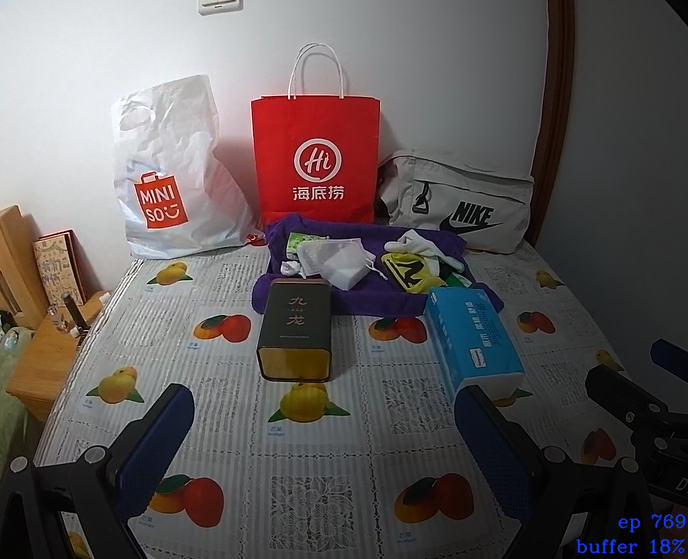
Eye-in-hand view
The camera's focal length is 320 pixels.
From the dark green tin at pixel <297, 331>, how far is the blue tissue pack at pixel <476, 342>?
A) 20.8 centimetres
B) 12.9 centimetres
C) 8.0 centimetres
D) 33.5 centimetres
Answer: A)
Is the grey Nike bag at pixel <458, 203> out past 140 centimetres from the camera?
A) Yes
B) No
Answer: B)
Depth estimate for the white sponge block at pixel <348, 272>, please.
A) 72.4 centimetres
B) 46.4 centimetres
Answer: B)
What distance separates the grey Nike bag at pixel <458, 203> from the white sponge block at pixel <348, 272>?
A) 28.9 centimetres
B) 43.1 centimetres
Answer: A)
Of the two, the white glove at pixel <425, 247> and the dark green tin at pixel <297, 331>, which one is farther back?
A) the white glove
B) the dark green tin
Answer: A)
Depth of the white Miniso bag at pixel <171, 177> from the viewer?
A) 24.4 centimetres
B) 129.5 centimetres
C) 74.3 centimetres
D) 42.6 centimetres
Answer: D)
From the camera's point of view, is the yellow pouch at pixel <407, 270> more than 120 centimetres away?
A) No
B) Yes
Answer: A)
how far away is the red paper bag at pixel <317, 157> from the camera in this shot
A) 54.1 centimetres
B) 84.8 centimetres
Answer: A)
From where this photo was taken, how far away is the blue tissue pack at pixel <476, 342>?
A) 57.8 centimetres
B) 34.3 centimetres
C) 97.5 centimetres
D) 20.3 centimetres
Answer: B)
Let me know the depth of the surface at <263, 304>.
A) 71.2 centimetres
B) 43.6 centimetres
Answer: B)
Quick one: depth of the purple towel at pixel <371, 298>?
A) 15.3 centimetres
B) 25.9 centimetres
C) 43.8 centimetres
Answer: C)
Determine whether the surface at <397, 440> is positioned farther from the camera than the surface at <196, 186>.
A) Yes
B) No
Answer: B)
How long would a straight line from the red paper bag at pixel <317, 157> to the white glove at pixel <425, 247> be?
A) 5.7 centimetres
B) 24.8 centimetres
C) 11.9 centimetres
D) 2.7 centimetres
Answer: B)
